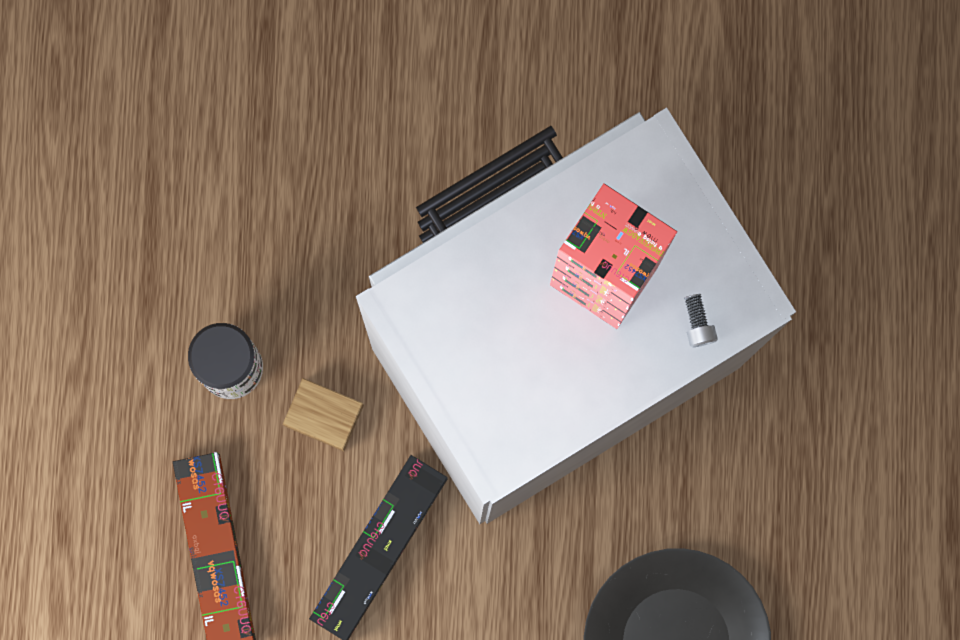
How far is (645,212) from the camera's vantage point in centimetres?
206.9

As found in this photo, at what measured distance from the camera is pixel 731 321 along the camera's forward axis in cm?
227.5

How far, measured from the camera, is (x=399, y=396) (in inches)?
106.47

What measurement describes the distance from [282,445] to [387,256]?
22.4cm

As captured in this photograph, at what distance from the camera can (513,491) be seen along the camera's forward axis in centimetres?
227.3

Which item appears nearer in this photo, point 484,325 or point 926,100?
point 484,325

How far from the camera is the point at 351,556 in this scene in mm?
2645

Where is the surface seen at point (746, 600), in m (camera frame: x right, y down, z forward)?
(0.271, 0.286, 2.667)

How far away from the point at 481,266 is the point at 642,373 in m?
0.168

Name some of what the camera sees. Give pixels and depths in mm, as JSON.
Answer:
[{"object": "can", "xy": [225, 360], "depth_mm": 2585}, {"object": "box", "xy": [611, 255], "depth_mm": 2065}]

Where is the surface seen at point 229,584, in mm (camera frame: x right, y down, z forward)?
(-253, 267, 2645)

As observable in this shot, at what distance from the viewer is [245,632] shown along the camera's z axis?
264.0cm

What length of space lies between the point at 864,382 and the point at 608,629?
1.210 feet

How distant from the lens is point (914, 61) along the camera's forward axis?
2750mm

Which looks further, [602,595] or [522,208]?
[602,595]

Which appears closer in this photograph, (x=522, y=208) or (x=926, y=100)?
(x=522, y=208)

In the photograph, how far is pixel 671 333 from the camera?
227.3 cm

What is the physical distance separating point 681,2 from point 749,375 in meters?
0.400
